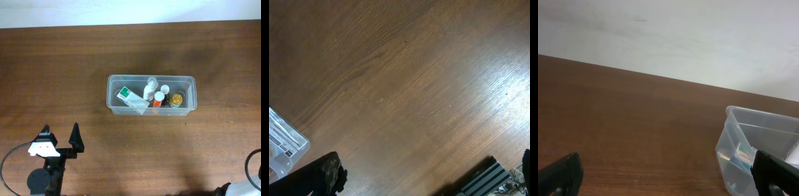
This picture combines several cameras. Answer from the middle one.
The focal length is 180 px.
The approach depth from the fingertips to the container at (274, 135) is about one hundred sixty-five millimetres.
Measured against the claw, the container at (274, 135) lies left.
